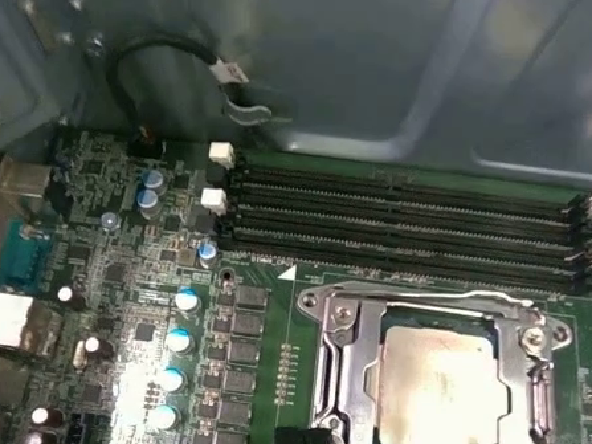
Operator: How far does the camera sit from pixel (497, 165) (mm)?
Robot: 218 mm
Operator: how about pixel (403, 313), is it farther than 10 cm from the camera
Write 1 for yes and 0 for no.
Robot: 1
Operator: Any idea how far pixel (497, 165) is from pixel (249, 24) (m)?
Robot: 0.115 m
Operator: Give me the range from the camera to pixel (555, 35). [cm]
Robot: 15.5 cm
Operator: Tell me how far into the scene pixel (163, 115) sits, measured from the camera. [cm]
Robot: 21.0 cm
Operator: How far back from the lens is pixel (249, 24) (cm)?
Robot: 16.7 cm
